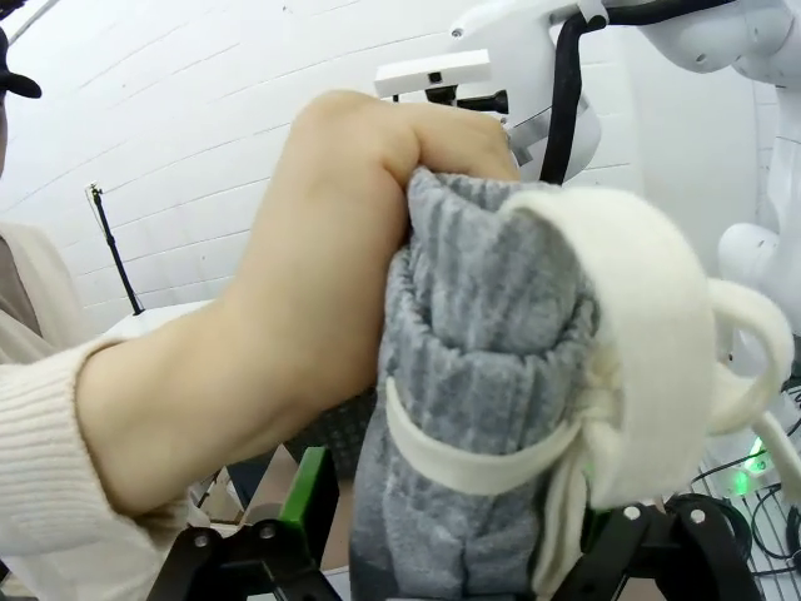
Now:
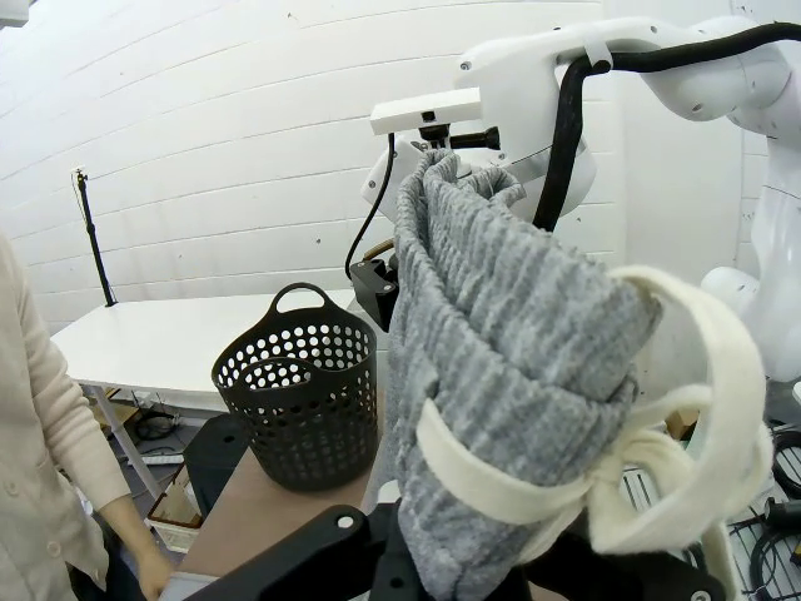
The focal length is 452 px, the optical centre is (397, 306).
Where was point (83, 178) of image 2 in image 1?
[97, 192]
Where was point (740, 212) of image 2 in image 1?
[758, 164]
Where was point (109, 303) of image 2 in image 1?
[137, 311]
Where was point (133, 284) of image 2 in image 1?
[159, 290]
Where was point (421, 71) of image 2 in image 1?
[423, 51]
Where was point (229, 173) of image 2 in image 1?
[243, 171]
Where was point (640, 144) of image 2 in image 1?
[651, 103]
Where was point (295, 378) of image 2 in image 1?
hidden
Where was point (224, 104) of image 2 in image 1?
[230, 103]
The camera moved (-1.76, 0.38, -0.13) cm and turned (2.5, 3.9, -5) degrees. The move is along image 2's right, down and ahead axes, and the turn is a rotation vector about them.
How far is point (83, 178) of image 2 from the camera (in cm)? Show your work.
Same point in image 1: (97, 192)
Lens distortion: too large to triangulate
Estimated depth ≈ 138.6 cm
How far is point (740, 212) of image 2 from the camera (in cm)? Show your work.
Same point in image 1: (758, 164)
Lens distortion: too large to triangulate
Estimated depth ≈ 140.1 cm
